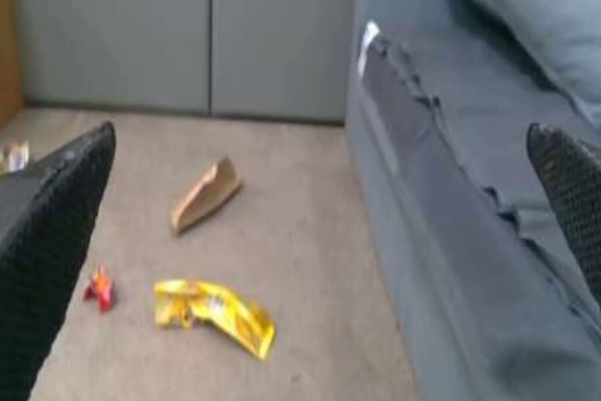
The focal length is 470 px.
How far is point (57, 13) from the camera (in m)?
1.288
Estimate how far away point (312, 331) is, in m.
0.739
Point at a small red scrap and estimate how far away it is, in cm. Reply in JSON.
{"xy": [98, 289], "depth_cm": 76.1}
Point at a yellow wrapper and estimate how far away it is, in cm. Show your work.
Position in the image: (214, 310)
Edges: (154, 293), (275, 334)
Span in the image = sqrt((275 - 154)**2 + (334 - 293)**2) = 128 px
True span ~ 19.3 cm
Distance = focal length * true span / span in the image = 470 * 19.3 / 128 = 70.9 cm
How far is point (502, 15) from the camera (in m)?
0.873
